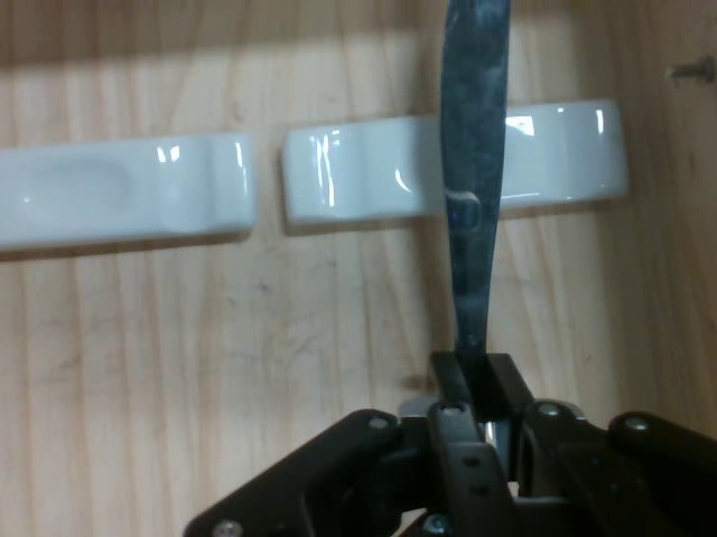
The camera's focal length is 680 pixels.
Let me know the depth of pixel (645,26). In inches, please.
9.4 in
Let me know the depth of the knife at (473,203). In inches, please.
7.2 in
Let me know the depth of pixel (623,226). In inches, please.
9.5 in
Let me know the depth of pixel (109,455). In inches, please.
9.2 in
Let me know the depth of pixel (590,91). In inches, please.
9.7 in
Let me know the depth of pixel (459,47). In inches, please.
7.1 in
